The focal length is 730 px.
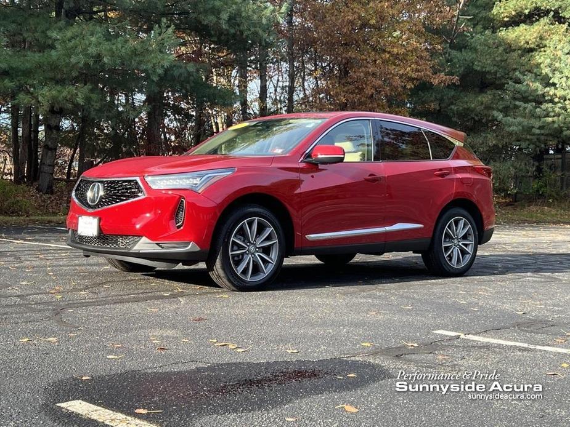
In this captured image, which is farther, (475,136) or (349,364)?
(475,136)

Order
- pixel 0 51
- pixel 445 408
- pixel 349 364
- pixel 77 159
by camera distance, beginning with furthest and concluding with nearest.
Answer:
pixel 77 159
pixel 0 51
pixel 349 364
pixel 445 408

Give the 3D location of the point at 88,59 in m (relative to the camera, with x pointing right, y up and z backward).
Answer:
(-4.23, 3.32, -15.68)

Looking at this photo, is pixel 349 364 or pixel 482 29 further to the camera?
pixel 482 29

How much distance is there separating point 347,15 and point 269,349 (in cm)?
2205

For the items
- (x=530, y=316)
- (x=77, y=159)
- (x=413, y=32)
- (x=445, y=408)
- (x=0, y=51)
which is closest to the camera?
(x=445, y=408)

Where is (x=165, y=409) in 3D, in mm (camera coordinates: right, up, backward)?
(-557, -915, -3393)

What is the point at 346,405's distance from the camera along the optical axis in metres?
3.52

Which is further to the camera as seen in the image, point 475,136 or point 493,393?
point 475,136

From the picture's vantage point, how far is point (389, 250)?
7992 millimetres

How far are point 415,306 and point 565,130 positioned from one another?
22489mm

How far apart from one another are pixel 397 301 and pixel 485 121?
2524 cm

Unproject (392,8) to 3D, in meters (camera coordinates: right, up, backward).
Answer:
(3.80, 7.21, -25.62)

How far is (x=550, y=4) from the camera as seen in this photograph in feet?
93.9

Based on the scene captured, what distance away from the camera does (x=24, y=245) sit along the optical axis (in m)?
10.8

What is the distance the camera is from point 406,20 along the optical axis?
2659cm

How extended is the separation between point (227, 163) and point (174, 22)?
13.5 metres

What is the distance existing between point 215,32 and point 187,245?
13635 millimetres

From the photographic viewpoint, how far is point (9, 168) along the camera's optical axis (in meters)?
31.3

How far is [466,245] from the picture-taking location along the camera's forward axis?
8.74 metres

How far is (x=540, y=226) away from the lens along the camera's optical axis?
824 inches

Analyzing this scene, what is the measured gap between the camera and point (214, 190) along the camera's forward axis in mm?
6562

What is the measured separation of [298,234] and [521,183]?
25004 millimetres
